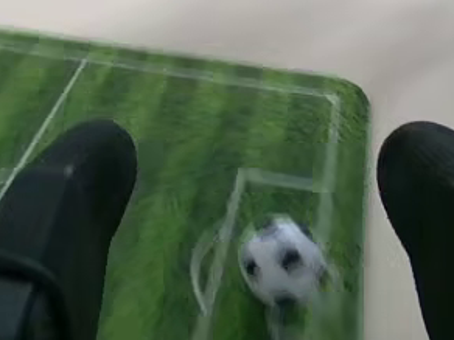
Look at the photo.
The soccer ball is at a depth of 167 mm.
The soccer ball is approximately 23 mm in width.
